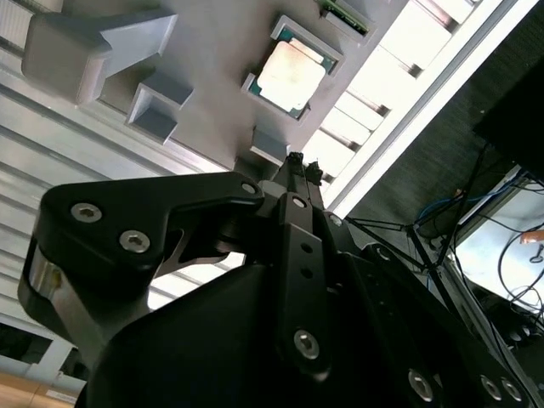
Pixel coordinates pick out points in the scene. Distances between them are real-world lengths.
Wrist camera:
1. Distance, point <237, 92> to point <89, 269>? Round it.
Estimated: 24 cm.
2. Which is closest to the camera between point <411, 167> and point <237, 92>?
Point <237, 92> sits closer.
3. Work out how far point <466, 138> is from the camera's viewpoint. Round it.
That's 121 cm.
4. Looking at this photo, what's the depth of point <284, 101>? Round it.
Roughly 27 cm from the viewpoint.
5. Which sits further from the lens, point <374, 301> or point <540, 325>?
Point <540, 325> is further.
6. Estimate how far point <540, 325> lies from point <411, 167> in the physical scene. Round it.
About 113 cm, straight-line.
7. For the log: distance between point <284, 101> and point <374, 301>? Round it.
It's about 22 cm.
